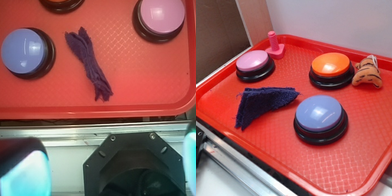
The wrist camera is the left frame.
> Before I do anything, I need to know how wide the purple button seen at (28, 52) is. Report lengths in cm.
About 6.8 centimetres across.
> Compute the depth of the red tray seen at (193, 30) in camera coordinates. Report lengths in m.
Its depth is about 0.291 metres.
